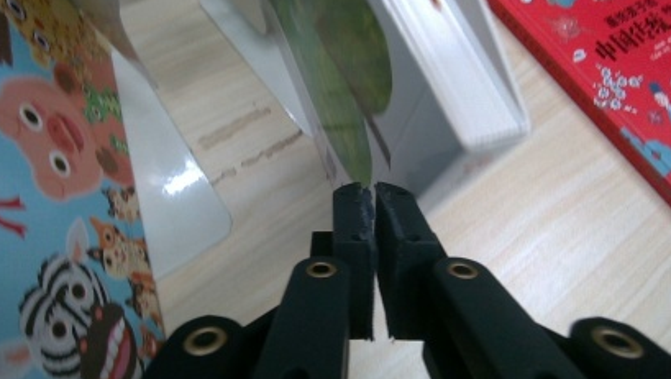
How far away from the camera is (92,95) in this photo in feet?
0.568

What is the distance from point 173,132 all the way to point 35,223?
0.318ft

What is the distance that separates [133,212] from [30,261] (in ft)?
0.227

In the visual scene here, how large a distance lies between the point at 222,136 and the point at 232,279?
80 millimetres

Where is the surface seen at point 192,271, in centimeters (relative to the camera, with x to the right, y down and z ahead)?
(-7.0, 4.0, 17.6)

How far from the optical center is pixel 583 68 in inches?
9.24

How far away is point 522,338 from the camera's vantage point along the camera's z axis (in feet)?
0.168

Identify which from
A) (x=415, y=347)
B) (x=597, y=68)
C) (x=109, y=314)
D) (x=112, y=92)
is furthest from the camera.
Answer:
(x=597, y=68)

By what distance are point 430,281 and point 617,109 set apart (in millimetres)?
235

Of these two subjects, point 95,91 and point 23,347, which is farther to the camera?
point 95,91

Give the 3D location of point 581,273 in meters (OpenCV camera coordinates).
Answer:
(0.136, 0.046, 0.194)

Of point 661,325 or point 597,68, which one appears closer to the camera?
point 661,325

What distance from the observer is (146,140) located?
19.5 centimetres

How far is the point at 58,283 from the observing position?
11.3cm

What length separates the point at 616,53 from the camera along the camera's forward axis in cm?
24.2

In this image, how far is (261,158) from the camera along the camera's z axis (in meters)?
0.201

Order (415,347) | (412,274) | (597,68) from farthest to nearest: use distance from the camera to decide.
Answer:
(597,68) → (415,347) → (412,274)

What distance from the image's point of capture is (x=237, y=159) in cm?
19.9

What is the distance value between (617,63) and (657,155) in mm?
69

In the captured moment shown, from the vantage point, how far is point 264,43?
0.746 feet

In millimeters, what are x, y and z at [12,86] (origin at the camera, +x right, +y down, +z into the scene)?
(-112, -36, 124)

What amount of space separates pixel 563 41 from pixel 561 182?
103 millimetres

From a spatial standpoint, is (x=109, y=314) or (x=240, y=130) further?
(x=240, y=130)
